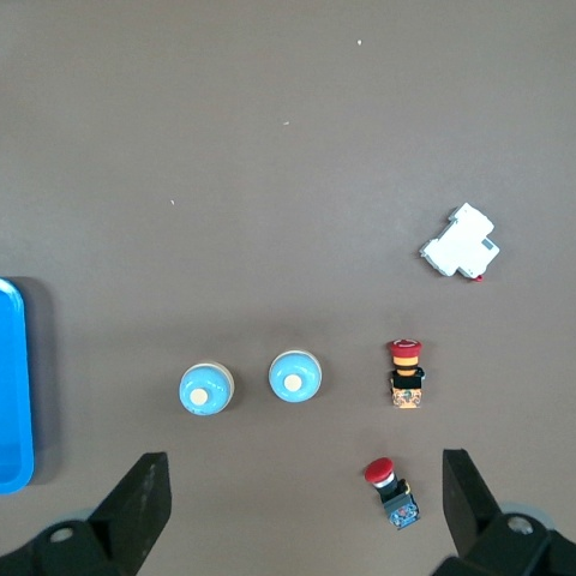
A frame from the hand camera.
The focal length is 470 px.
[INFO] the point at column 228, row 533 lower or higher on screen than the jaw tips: lower
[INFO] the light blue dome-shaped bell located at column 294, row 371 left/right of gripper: left
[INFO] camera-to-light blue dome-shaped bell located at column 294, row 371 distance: 21 inches
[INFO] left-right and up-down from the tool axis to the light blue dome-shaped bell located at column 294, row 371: 1 inch to the left; 3 inches down
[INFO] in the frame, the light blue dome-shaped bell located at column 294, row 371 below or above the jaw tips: above
